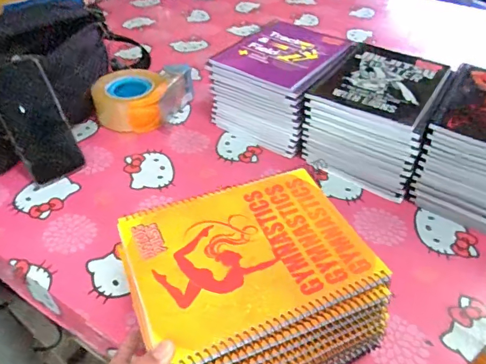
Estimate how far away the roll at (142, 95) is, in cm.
71.6
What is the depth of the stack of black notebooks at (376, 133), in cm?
63.4
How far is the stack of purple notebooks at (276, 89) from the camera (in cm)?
69.9
